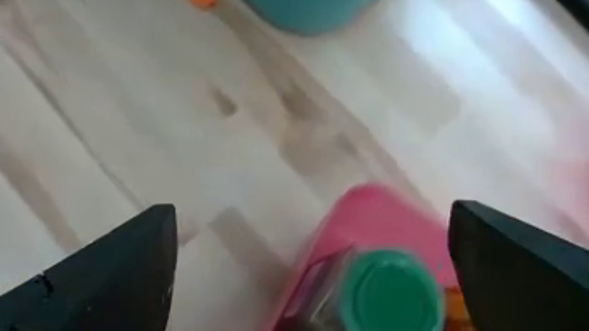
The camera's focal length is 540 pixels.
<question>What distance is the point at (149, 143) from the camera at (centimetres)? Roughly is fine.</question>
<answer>Around 32 centimetres</answer>
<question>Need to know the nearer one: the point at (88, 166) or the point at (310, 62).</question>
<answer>The point at (88, 166)</answer>
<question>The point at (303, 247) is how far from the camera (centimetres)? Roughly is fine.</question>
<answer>Around 32 centimetres</answer>
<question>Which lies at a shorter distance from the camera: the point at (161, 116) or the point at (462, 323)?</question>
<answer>The point at (462, 323)</answer>
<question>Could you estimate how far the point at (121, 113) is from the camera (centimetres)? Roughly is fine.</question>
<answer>Around 32 centimetres</answer>
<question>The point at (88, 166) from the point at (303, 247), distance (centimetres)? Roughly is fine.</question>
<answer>Around 13 centimetres</answer>
